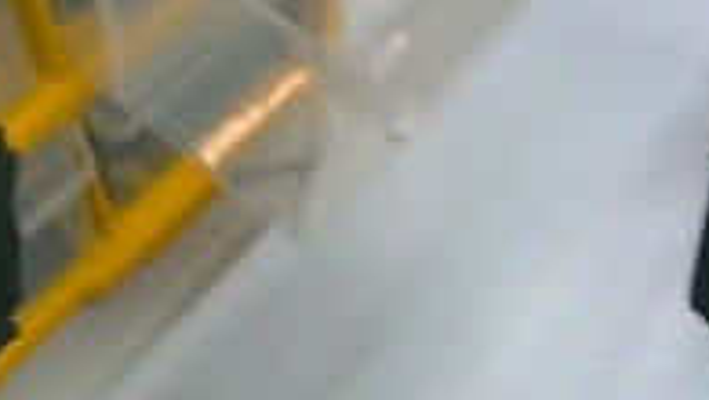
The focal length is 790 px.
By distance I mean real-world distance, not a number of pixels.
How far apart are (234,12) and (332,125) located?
1.11 inches

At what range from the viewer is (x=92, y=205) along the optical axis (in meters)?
0.278

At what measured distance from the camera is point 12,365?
0.286m

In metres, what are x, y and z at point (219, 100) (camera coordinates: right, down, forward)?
(-0.030, -0.022, 0.173)

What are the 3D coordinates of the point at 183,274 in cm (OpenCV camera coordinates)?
(-7.1, 3.0, 32.4)

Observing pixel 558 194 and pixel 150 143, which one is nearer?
pixel 150 143

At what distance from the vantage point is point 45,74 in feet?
0.706

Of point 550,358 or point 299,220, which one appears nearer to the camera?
point 299,220

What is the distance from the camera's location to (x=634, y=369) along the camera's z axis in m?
0.329

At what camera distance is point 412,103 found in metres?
0.139

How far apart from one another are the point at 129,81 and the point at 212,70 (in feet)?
0.136

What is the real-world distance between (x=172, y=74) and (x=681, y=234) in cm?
26.4

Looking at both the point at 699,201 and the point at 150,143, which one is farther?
the point at 699,201

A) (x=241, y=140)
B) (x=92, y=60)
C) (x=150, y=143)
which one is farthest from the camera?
(x=150, y=143)

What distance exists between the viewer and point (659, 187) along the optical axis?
1.227 ft

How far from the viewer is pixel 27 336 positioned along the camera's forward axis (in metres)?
0.278

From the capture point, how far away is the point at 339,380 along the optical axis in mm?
312

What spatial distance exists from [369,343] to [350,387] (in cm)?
1.9

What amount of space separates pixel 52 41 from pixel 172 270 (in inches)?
5.49

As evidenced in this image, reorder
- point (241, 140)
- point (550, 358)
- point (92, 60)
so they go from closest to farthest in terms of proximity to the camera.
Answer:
point (241, 140) → point (92, 60) → point (550, 358)

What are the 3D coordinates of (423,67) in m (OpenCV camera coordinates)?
(0.012, -0.024, 0.141)

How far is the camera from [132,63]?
18.9cm

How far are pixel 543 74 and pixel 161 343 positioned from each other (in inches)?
8.89
